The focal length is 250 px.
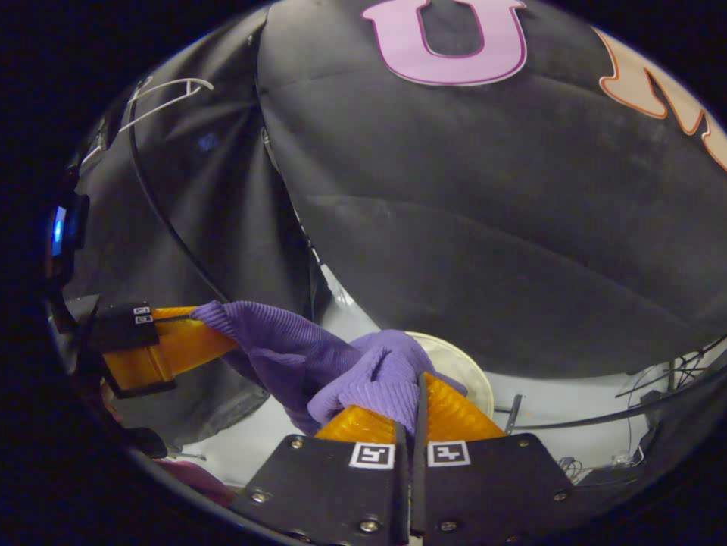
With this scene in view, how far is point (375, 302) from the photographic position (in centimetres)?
63.5

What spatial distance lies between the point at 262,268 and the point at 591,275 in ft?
2.402

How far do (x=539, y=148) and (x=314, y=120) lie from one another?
35.4 centimetres

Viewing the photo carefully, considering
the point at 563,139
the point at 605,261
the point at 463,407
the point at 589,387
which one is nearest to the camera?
the point at 463,407

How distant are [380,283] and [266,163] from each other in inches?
17.76

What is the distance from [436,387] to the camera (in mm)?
112

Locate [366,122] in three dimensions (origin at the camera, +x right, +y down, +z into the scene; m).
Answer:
(-0.008, -0.265, 0.311)

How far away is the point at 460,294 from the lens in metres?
0.488

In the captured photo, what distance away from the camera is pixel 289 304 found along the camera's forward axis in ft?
2.213

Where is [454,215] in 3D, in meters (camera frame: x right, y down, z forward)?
(0.156, -0.115, 0.389)

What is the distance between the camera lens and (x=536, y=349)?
1.597 ft

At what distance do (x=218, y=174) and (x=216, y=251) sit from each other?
205mm

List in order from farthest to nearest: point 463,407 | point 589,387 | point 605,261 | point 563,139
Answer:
point 589,387
point 605,261
point 563,139
point 463,407

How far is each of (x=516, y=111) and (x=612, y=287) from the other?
394 mm

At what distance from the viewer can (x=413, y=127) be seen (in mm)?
305

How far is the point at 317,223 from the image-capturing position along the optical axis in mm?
501

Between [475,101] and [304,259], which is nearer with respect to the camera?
[475,101]

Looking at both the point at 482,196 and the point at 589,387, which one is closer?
the point at 482,196

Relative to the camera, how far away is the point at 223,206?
48.5cm

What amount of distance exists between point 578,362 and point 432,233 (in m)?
0.605

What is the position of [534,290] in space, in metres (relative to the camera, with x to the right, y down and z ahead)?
(0.332, 0.037, 0.387)

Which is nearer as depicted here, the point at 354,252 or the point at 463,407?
the point at 463,407

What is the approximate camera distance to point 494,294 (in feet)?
1.458
